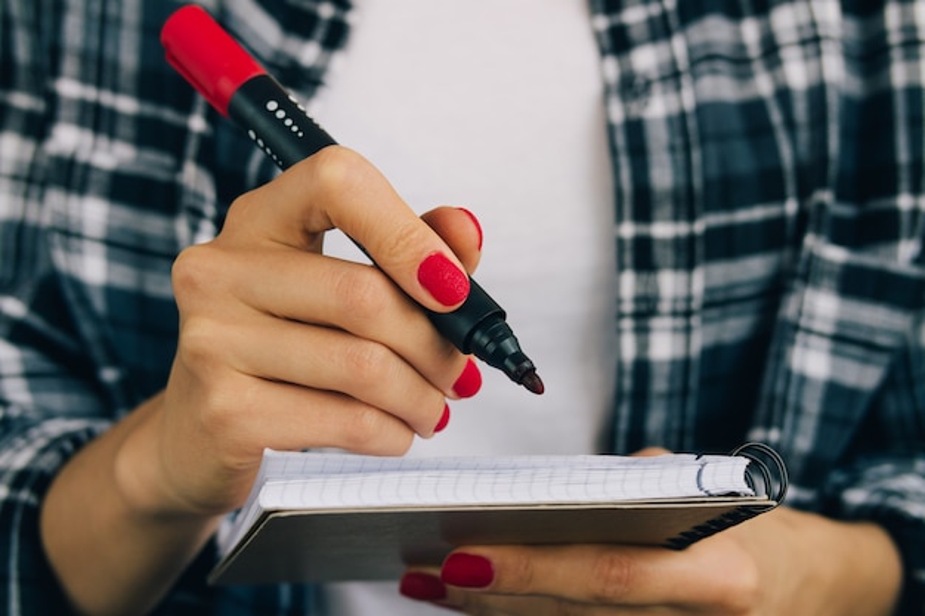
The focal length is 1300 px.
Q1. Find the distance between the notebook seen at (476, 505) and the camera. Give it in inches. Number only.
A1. 13

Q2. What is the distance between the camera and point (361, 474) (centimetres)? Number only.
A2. 33

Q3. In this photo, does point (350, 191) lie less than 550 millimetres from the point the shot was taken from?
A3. yes

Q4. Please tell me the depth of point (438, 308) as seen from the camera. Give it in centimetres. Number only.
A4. 35

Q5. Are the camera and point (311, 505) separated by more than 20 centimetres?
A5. yes

